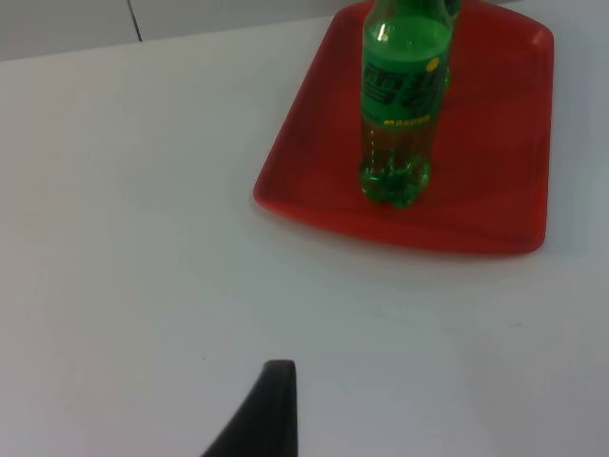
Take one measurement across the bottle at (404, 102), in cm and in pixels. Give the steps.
Real size ≈ 6.0 cm
Edge pixels: (361, 100), (440, 104)
Size in the image = sqrt((440 - 361)^2 + (104 - 100)^2) = 79 px
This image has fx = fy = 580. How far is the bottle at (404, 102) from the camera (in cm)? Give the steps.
Distance = focal length * real size / size in the image = 580 * 6.0 / 79 = 44.1 cm
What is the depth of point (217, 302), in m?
0.470
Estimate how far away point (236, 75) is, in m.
0.668
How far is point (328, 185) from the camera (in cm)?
54.4
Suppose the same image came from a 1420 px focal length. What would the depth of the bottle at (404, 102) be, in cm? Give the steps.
Distance = focal length * real size / size in the image = 1420 * 6.0 / 79 = 107.8 cm
